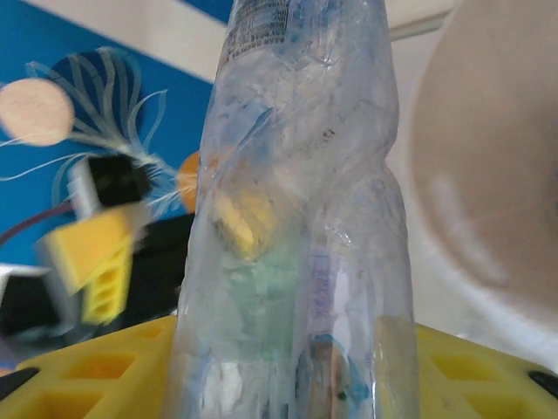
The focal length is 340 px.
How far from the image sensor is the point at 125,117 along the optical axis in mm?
602

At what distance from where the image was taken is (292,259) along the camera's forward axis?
0.209 feet

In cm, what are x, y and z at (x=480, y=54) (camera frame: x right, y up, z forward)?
(15.6, 11.8, 25.9)

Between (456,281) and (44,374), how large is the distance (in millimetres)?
196

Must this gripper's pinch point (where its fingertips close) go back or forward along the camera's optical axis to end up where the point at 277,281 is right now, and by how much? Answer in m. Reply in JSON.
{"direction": "back", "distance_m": 0.032}

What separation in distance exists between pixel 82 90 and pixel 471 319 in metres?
0.690

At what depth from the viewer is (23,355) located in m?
0.255

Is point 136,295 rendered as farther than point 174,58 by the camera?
No

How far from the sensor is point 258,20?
8.9 cm

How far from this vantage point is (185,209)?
2.260 ft

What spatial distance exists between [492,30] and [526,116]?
9.6 centimetres

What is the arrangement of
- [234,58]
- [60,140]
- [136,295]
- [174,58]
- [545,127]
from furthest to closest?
[174,58]
[60,140]
[545,127]
[136,295]
[234,58]

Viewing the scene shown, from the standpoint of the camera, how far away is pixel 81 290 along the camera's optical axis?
163mm

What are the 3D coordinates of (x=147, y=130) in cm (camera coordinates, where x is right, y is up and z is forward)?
(-23.7, 14.4, 62.3)

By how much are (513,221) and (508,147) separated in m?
0.067

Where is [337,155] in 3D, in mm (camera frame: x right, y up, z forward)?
(13, 12, 75)

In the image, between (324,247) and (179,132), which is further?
(179,132)

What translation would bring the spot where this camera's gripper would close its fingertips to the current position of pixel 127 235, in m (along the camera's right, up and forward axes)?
(-0.073, 0.021, 0.069)

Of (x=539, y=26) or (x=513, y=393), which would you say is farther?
(x=539, y=26)

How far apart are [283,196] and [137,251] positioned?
0.211 metres

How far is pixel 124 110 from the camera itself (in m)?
0.598

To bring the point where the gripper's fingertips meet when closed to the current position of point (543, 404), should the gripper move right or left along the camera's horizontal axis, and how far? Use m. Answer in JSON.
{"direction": "right", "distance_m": 0.041}

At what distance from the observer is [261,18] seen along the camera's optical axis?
0.089 meters

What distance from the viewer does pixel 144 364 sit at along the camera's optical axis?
0.065m

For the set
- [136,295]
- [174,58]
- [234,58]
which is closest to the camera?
[234,58]

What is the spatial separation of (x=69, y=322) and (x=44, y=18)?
0.550 metres

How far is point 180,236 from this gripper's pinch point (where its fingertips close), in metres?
0.190
